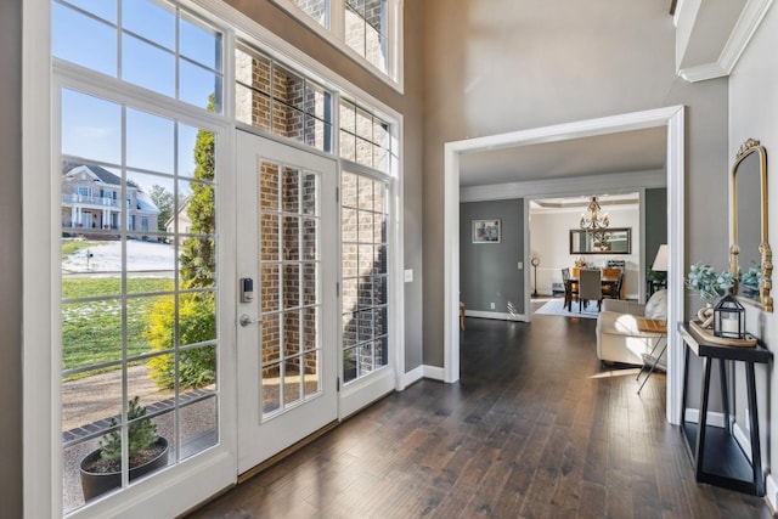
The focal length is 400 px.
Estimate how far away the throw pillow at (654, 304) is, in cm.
435.5
